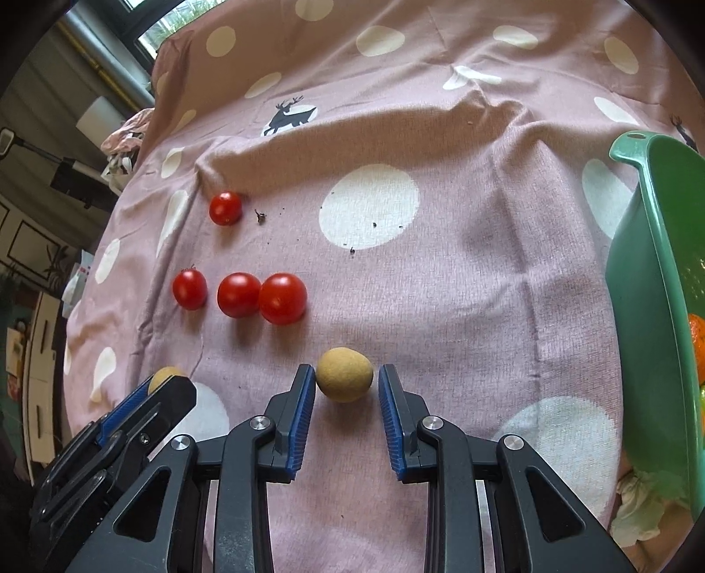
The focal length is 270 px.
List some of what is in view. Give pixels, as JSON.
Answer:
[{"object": "green bowl", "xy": [648, 282]}]

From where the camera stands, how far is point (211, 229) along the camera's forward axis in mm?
209

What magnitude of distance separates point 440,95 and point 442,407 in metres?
0.23

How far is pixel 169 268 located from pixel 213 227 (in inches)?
2.11

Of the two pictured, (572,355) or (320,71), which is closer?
(572,355)

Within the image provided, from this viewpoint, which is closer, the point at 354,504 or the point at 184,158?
the point at 354,504

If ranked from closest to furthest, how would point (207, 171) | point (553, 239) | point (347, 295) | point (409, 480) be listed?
1. point (409, 480)
2. point (553, 239)
3. point (347, 295)
4. point (207, 171)

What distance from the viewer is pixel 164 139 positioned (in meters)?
0.38

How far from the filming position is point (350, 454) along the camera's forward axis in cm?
11.9

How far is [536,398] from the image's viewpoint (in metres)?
0.09

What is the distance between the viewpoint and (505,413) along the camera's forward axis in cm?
9.4

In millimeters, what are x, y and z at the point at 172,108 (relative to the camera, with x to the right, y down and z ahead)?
(-378, -410, 367)

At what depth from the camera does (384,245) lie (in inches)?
6.17

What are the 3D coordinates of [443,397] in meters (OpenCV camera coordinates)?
(0.041, 0.043, 0.113)

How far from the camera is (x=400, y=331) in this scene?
0.13 metres

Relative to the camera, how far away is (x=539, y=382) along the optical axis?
89 mm

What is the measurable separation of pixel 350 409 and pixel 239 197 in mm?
193

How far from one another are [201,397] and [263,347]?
0.06 meters
